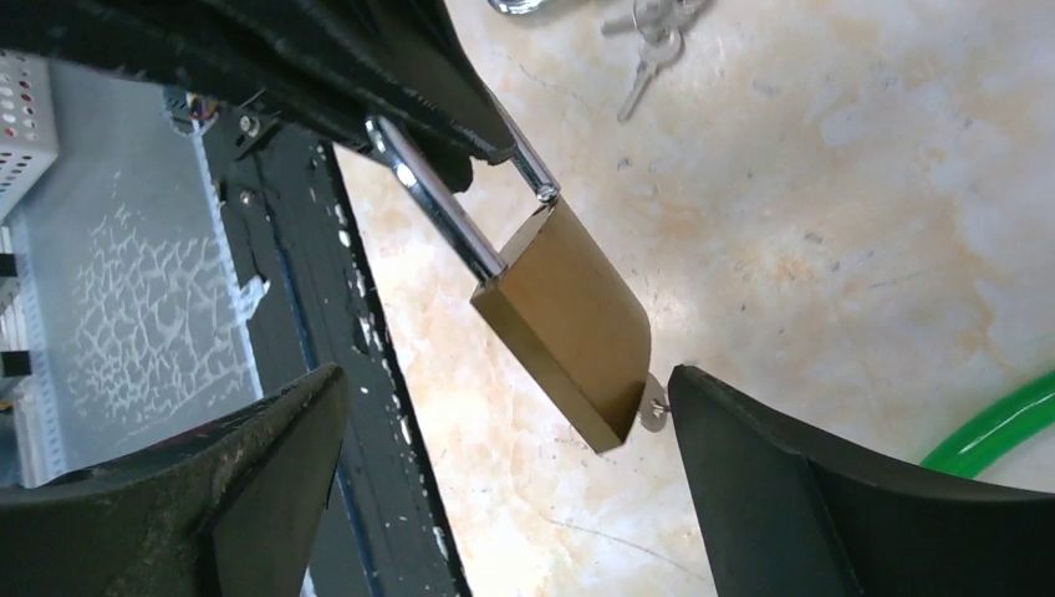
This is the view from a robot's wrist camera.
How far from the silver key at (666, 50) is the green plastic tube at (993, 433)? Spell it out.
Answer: One hundred eighty-four millimetres
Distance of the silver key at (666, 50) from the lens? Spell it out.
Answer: Two hundred twenty-nine millimetres
